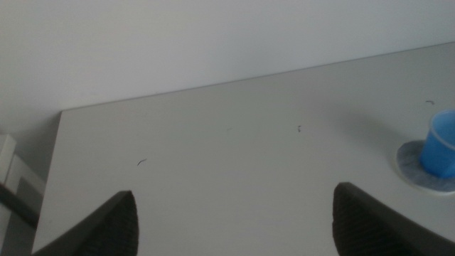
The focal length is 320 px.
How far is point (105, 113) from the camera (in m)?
0.587
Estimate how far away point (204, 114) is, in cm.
56.8
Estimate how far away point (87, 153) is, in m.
0.528
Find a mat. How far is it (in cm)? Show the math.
Pixel: (411, 161)
Endpoints: (402, 146), (442, 194)
Size in pixels = √((442 − 402)² + (194 − 146)²) = 62 px
Physical size ≈ 8.5 cm
Depth = focal length × physical size / size in pixels = 320 × 8.5 / 62 = 43.9 cm
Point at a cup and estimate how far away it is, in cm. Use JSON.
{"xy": [443, 151], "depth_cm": 40.6}
